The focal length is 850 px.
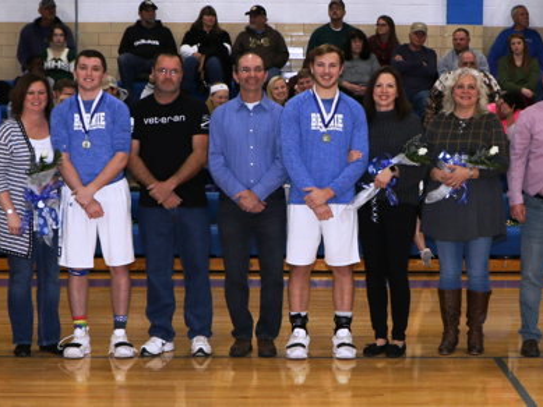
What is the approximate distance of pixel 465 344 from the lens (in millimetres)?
4849

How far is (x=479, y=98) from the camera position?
4.52 meters

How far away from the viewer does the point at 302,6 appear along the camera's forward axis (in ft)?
34.2

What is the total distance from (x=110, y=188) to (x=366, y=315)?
211 cm

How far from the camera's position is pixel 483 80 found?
466 cm

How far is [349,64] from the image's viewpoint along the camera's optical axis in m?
9.27

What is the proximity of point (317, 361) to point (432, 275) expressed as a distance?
3097 mm

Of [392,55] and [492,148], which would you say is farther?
[392,55]

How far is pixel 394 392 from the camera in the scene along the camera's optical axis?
3.90 m

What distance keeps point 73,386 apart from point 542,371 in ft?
7.57

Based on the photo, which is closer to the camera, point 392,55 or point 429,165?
point 429,165

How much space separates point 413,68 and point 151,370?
5.96 meters

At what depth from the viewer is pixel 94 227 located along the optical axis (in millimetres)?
4487

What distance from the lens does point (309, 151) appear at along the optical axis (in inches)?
173

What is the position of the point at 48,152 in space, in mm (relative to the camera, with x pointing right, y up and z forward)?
(-1165, 266, 4447)

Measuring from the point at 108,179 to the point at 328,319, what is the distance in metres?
1.91

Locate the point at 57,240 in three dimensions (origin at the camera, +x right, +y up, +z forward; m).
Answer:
(-1.14, -0.20, 4.56)

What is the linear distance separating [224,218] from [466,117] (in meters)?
1.40

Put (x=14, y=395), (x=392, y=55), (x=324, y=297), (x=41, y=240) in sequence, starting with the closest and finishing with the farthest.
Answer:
(x=14, y=395) < (x=41, y=240) < (x=324, y=297) < (x=392, y=55)

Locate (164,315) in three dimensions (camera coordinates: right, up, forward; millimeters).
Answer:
(-580, -607, 4605)

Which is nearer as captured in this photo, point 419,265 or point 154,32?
point 419,265

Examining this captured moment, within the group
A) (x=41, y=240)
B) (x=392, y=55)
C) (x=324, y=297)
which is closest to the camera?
(x=41, y=240)

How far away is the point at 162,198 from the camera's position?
4.46 meters
